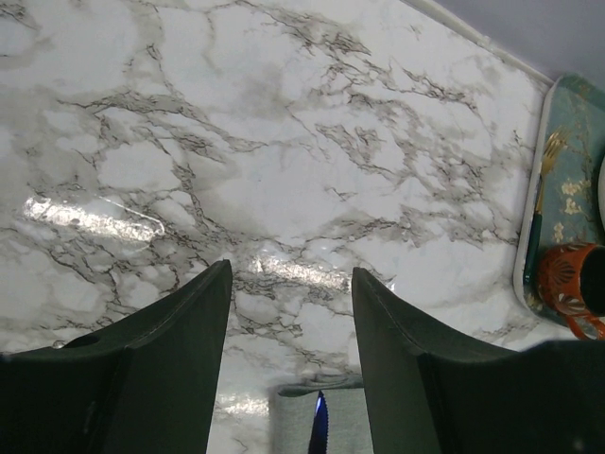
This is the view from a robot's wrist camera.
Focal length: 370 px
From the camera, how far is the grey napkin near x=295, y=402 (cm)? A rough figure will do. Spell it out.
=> Thirty centimetres.
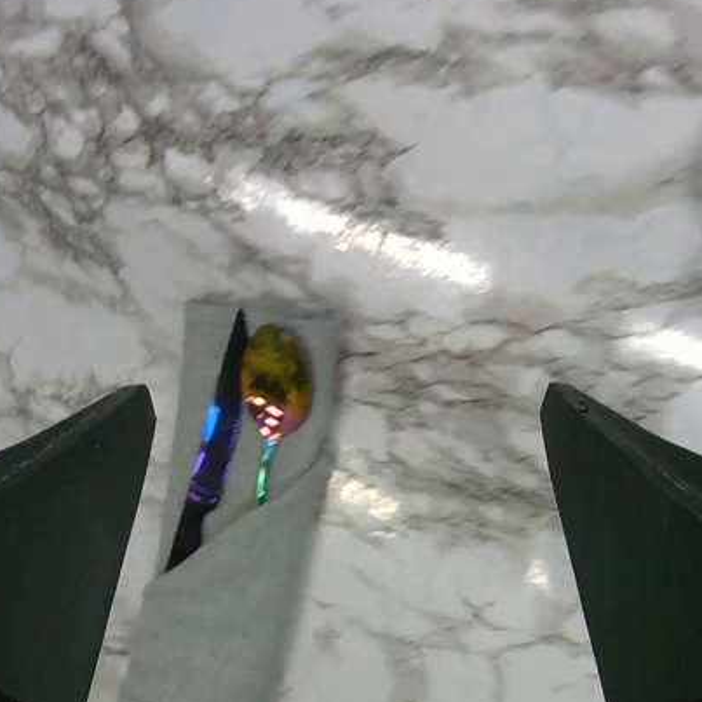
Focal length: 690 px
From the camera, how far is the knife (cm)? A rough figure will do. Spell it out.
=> Thirty-nine centimetres.
